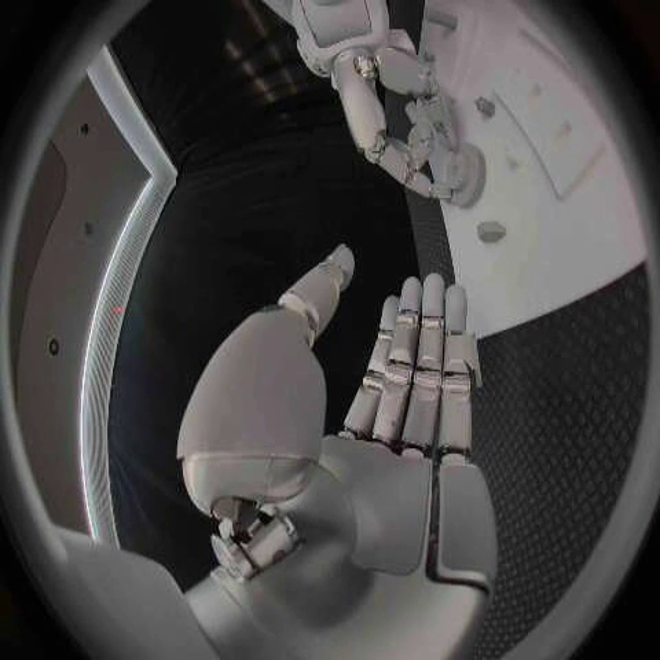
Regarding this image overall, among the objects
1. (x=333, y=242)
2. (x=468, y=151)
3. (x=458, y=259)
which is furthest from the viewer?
(x=333, y=242)

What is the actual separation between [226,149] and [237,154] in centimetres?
18.4

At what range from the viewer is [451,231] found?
0.229 metres

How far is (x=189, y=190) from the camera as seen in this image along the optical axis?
105.5 centimetres

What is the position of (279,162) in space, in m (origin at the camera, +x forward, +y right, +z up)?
(0.983, -0.344, 0.853)

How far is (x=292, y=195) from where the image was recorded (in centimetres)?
88.9

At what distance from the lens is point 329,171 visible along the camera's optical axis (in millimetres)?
898

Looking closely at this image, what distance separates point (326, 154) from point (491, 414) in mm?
1232

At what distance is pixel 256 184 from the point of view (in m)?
0.967

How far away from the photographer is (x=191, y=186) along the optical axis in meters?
1.063

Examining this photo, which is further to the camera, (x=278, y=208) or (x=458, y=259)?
(x=278, y=208)

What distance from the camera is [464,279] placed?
0.702ft

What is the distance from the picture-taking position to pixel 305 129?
104.6cm

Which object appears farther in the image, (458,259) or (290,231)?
(290,231)

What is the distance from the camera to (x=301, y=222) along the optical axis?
832mm

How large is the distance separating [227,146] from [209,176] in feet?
0.914

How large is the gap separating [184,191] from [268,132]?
2.514ft

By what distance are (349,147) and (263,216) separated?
621 mm

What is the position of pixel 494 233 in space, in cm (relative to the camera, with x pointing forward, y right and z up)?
(12.6, 14.7, 7.1)

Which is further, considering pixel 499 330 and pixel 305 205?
pixel 305 205

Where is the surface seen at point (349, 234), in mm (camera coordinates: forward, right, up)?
(773, 69, 334)

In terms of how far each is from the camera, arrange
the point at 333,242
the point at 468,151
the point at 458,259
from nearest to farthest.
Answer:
1. the point at 468,151
2. the point at 458,259
3. the point at 333,242

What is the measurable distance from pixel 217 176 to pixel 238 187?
30.4 cm
